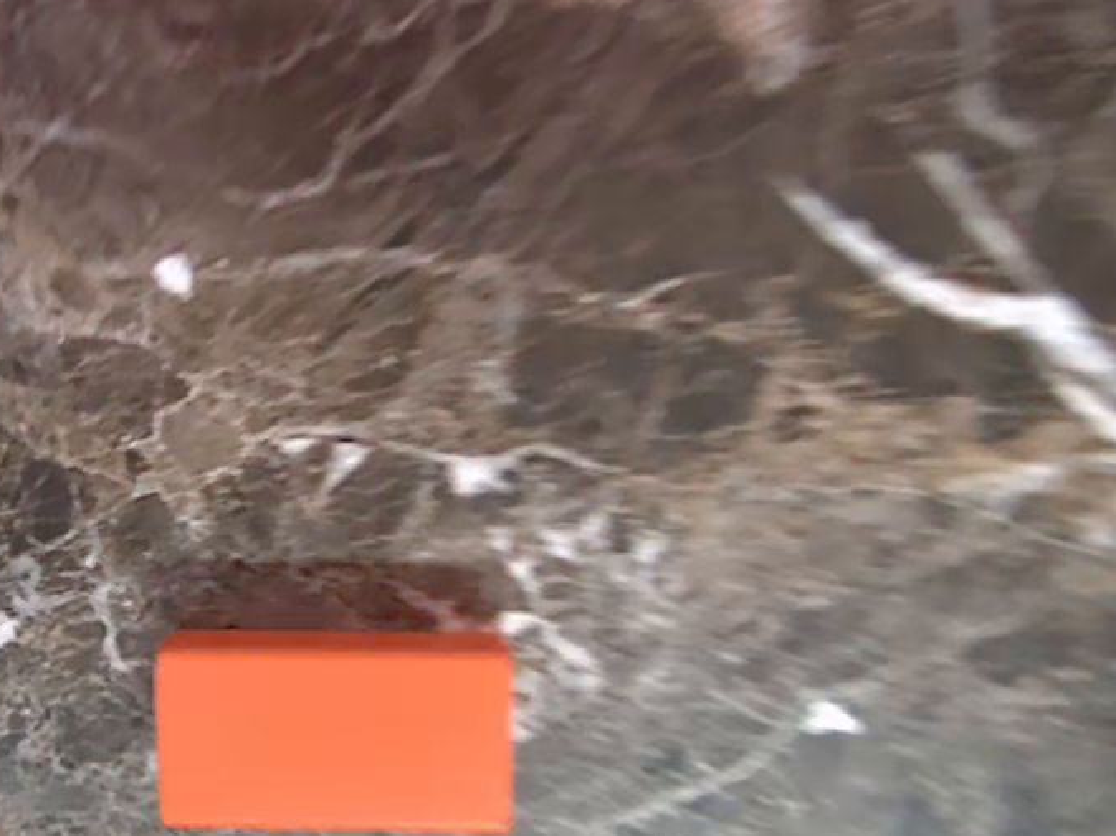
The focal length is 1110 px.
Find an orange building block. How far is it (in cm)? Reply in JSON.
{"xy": [313, 729], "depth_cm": 18.6}
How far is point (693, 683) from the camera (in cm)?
19.7
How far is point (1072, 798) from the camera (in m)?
0.198
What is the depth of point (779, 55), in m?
0.183
